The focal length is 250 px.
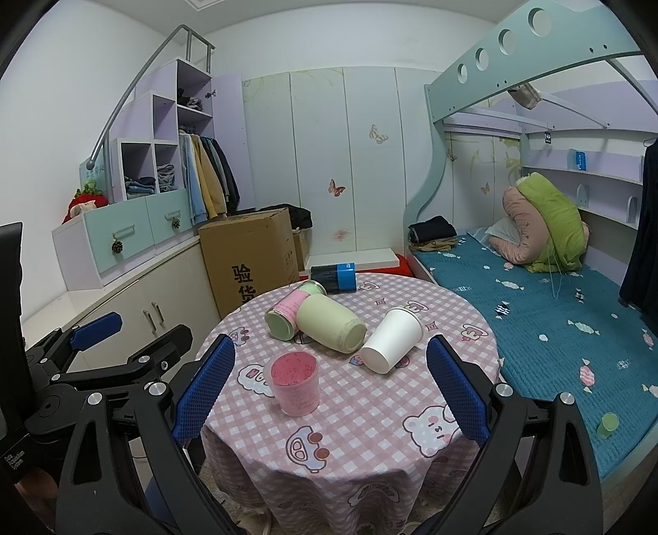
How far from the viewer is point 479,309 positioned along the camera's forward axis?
92.0 centimetres

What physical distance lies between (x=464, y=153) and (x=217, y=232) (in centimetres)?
180.5

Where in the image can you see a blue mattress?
(555,321)

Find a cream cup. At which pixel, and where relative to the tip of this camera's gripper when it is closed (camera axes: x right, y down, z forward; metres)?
[331, 323], offset (0.004, 0.051, 0.260)

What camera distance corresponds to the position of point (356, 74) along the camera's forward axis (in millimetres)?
1472

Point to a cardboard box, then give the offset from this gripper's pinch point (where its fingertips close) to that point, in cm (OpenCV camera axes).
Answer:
[251, 259], offset (-38.6, -7.5, 110.7)

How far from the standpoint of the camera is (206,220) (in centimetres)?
135.0

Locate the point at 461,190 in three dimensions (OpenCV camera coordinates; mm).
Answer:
(1035, -601, 1726)

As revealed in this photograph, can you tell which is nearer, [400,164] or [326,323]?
[326,323]

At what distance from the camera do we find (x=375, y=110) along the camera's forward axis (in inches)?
61.79

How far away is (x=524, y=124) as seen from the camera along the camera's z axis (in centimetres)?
139.5

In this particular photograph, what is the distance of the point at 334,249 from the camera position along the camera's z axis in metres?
1.950

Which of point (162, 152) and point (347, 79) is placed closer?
point (162, 152)

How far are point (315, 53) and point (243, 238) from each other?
4.994ft

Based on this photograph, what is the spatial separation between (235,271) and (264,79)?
57.59 inches

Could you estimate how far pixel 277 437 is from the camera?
257mm

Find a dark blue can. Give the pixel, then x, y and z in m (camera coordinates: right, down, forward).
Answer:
[333,278], at (0.013, 0.026, 0.598)

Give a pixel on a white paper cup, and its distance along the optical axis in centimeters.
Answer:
[393, 340], 34.1 centimeters

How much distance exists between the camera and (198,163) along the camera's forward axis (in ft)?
4.149

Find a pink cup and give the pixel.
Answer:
(295, 384)

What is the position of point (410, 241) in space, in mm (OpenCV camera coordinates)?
(578, -181, 1721)

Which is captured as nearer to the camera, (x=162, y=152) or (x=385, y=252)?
(x=162, y=152)

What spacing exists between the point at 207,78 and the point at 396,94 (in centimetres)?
144.0
